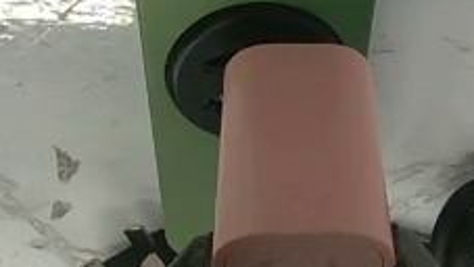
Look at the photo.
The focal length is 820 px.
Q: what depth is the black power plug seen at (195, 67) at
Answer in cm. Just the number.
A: 15.8
